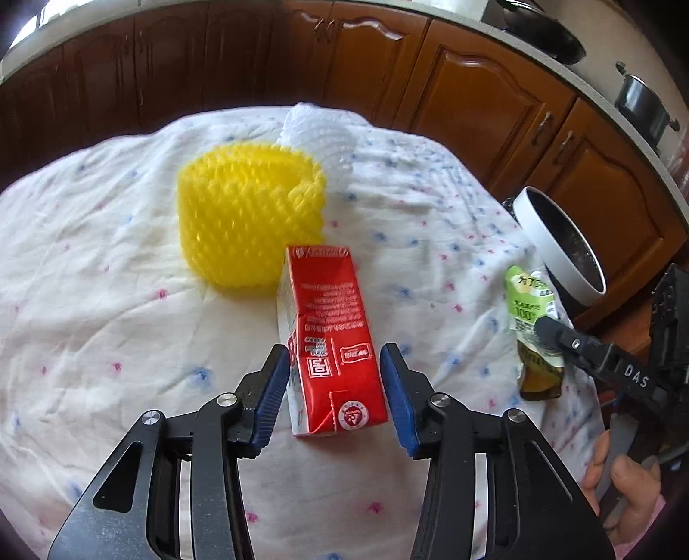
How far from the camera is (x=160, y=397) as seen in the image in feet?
0.353

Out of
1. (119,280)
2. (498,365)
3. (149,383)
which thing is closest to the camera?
(149,383)

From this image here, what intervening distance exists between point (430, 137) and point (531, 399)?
768 mm

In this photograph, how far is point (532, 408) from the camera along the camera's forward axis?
138 millimetres

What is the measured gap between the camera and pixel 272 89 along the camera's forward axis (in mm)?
1122

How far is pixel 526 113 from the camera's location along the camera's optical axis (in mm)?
417

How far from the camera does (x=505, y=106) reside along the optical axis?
0.448 metres

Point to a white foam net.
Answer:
(318,138)

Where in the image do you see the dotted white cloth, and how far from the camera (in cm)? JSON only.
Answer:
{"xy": [107, 302], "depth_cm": 12.5}

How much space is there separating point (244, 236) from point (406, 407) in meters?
0.100

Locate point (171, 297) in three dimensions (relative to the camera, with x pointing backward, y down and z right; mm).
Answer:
(-139, 9, -97)

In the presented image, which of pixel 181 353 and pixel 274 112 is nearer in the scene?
pixel 181 353

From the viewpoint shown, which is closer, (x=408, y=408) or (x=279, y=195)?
(x=408, y=408)

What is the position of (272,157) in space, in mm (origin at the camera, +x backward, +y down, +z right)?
(-128, -66, -31)

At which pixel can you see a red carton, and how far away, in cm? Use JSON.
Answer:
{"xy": [334, 344], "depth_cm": 10.0}

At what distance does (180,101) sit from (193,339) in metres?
1.404

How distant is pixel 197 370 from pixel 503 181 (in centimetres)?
76.4

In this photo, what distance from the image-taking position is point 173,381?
11.5 centimetres

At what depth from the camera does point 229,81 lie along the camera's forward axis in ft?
3.305

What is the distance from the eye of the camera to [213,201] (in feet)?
0.345

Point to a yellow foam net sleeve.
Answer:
(250,219)
